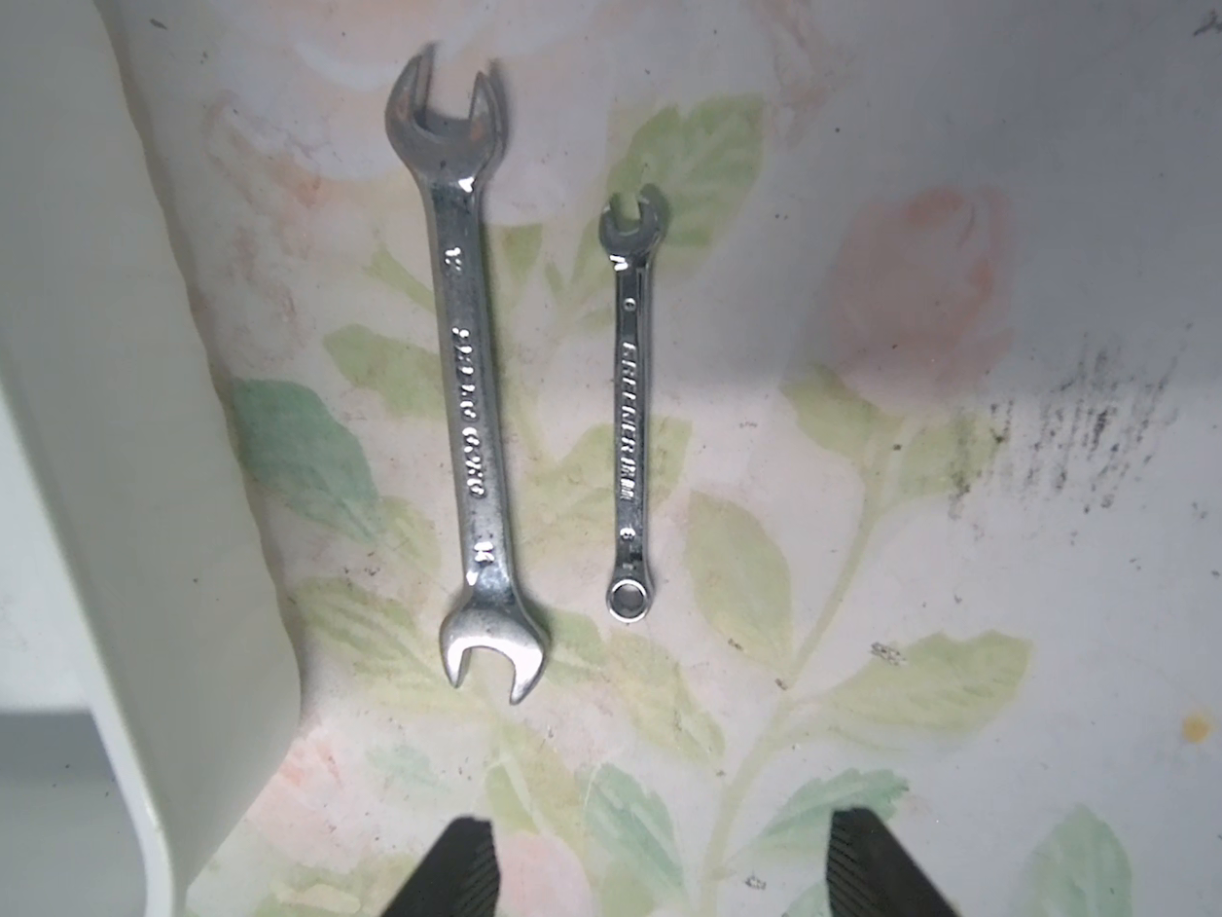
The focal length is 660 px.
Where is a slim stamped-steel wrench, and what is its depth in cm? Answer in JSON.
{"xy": [626, 242], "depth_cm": 15.6}
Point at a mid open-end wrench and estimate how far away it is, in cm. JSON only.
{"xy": [450, 149], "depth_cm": 15.3}
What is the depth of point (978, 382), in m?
0.156
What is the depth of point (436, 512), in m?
0.178
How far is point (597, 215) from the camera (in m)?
0.156
